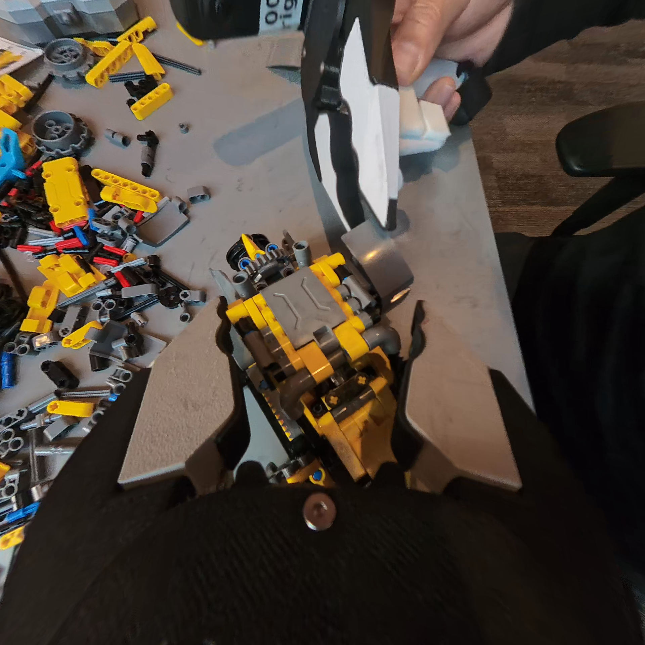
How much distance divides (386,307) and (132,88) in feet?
0.94

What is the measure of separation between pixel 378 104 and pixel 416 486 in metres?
0.16

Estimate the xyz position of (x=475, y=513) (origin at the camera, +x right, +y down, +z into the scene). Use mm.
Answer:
(29, 36, 51)

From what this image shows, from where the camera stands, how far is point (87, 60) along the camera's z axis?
0.764 feet

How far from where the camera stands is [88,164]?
21.9 cm

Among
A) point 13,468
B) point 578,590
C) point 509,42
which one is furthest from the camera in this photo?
point 509,42

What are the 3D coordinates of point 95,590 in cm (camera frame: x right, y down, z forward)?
(-3.4, 4.1, 4.1)

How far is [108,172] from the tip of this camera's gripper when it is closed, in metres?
0.21

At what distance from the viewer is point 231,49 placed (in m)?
0.26

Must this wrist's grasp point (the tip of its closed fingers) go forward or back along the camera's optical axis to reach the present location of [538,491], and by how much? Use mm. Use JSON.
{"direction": "back", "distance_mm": 96}

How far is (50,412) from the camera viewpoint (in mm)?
169

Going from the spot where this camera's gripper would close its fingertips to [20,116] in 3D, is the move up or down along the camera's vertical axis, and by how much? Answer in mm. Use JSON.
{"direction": "up", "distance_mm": 157}

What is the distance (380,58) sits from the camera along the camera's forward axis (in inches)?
4.93

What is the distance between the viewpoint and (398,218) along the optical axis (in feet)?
0.73

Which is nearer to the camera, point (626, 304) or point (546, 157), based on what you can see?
point (626, 304)

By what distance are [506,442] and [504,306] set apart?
0.18m

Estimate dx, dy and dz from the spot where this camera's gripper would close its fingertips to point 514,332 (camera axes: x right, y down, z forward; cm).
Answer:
(14.6, 2.2, 5.2)

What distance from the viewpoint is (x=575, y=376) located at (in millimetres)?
249

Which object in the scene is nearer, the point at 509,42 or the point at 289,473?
the point at 289,473

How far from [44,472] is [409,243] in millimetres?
290

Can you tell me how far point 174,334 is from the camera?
19.1 cm

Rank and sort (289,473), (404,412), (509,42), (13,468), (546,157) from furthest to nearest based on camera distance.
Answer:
1. (546,157)
2. (509,42)
3. (13,468)
4. (289,473)
5. (404,412)

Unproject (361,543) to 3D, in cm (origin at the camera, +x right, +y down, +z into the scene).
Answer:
(0.7, 3.7, 4.6)

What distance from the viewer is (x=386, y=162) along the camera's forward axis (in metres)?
0.13

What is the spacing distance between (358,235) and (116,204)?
0.19 metres

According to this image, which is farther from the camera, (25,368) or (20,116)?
(20,116)

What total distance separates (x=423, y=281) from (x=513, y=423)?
0.510 feet
